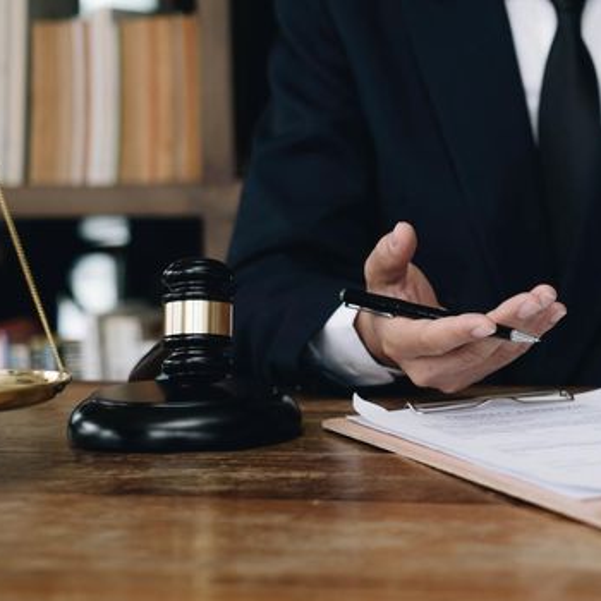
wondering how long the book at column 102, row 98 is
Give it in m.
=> About 0.19m, I think.
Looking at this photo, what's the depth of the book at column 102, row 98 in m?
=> It's 1.95m away.
